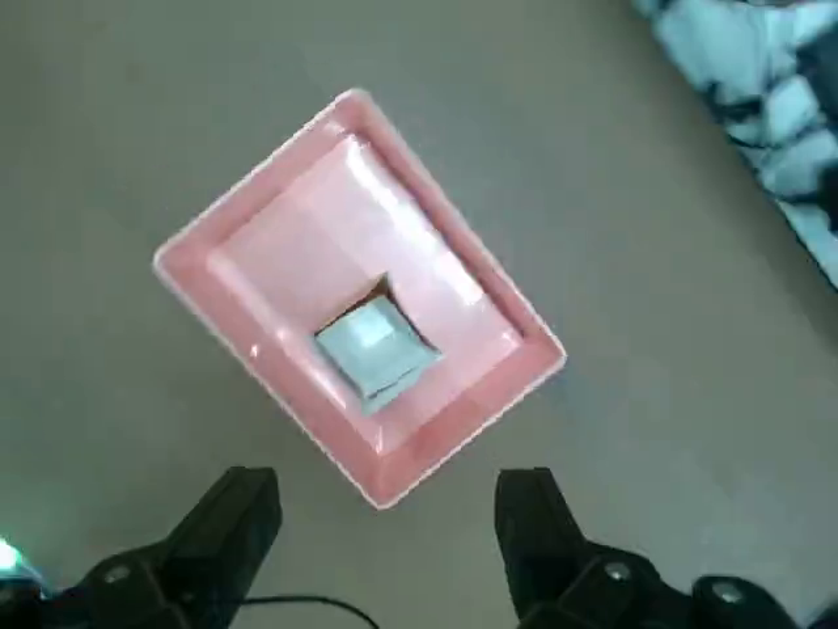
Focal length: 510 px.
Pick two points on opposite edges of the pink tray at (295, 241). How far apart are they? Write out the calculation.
Real size: about 32.0 cm
Opposite edges: (252, 171), (471, 440)
Apparent size = sqrt((471 - 252)^2 + (440 - 171)^2) = 347 px
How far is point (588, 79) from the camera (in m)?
0.550
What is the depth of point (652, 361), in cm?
59.9
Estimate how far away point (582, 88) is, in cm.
55.1
